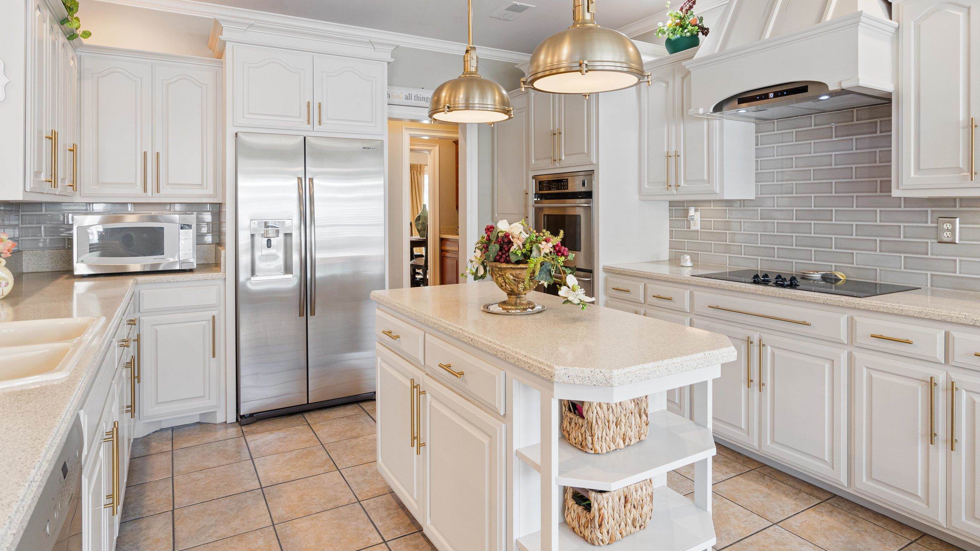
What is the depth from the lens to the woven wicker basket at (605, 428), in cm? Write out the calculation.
Opposite edges: (561, 427), (649, 423)
Actual size parallel to the image plane ≈ 25.7 cm
Size in pixels = √((649 − 561)² + (427 − 423)²) = 88 px
Focal length ≈ 580 px
Distance from the camera = focal length × actual size ÷ size in pixels = 580 × 25.7 ÷ 88 = 169.4 cm
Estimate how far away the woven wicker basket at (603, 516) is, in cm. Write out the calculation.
Opposite edges: (563, 511), (652, 511)
Actual size parallel to the image plane ≈ 25.2 cm
Size in pixels = 652 − 563 = 89 px
Distance from the camera = focal length × actual size ÷ size in pixels = 580 × 25.2 ÷ 89 = 164.2 cm
